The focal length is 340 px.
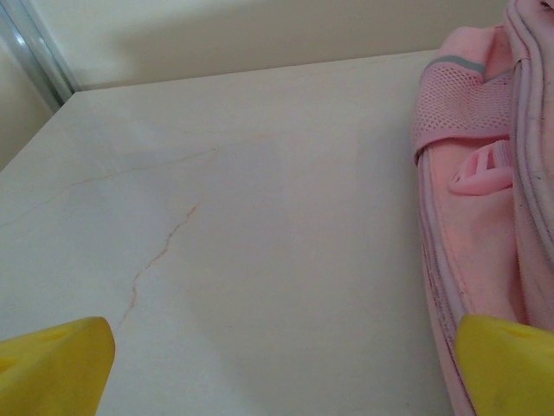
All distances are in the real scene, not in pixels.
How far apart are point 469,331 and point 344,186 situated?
0.165 m

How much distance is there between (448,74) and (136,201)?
0.797 ft

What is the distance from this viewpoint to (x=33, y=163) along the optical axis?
0.326m

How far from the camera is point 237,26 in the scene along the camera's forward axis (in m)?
0.405

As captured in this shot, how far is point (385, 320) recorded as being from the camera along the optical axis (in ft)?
0.564

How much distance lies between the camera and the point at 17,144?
1.205 feet

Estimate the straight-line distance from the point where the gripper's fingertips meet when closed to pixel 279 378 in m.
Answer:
0.080

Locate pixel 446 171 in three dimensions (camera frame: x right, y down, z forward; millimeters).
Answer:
(90, -19, 180)

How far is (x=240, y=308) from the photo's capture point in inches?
7.42

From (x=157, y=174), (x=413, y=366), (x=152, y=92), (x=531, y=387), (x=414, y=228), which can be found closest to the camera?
(x=531, y=387)

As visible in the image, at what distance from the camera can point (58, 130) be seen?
0.367 m

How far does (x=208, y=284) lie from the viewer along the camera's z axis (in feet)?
0.663

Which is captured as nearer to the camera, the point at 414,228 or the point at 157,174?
the point at 414,228

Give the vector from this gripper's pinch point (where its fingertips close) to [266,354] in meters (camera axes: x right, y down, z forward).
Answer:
(-0.007, 0.038, 0.075)

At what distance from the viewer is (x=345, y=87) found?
35.2 cm

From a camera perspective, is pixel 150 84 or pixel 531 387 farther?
pixel 150 84

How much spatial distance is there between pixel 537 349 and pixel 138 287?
19.7 centimetres

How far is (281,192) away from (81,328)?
0.589 feet

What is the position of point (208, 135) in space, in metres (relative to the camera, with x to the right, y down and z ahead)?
(-0.065, -0.067, 0.319)

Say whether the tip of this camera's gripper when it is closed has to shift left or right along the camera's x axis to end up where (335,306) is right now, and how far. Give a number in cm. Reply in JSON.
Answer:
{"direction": "right", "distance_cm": 2.9}

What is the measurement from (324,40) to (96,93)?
0.951 feet

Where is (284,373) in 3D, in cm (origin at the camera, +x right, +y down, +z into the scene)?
(0.3, 7.9, 16.1)

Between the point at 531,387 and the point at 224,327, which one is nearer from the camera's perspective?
the point at 531,387

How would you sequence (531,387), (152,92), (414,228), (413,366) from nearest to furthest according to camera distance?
(531,387) → (413,366) → (414,228) → (152,92)

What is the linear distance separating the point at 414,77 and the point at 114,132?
0.312m

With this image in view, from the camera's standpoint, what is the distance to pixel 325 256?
0.205 m

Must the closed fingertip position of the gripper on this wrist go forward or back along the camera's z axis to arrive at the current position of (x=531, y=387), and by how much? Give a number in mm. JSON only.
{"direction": "back", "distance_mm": 27}
